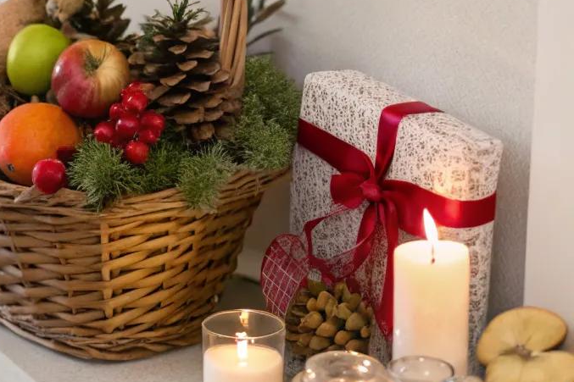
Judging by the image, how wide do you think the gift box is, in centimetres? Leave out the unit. 15
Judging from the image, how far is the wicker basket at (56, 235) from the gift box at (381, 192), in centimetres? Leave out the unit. 23
